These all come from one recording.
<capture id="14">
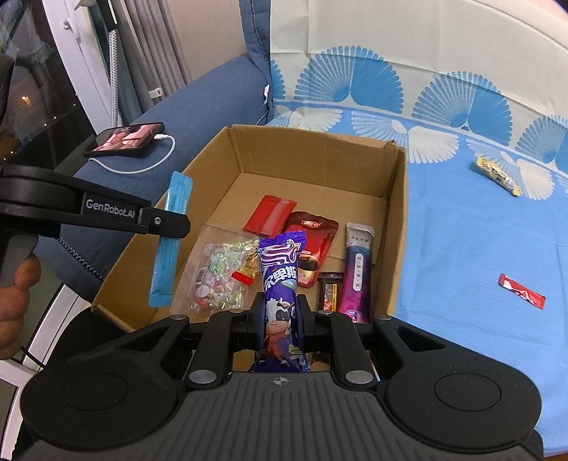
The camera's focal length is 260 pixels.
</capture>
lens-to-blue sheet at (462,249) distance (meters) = 0.356
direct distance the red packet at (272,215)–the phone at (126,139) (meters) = 0.273
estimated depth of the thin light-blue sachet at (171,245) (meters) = 0.197
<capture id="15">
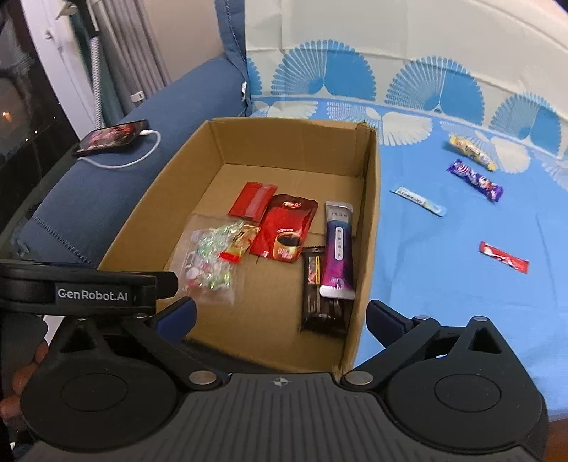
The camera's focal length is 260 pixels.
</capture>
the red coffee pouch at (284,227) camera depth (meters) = 0.375
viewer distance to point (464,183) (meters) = 0.427
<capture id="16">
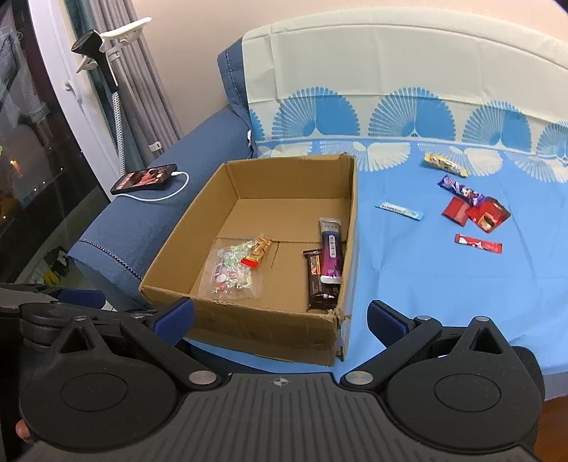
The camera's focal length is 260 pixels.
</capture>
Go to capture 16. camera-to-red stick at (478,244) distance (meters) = 0.408
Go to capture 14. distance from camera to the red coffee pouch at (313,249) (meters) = 0.353
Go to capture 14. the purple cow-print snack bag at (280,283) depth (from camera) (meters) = 0.139
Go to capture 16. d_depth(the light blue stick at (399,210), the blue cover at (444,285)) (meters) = 0.148
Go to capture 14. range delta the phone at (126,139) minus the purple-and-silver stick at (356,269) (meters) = 0.049
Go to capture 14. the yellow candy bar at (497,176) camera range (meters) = 0.406
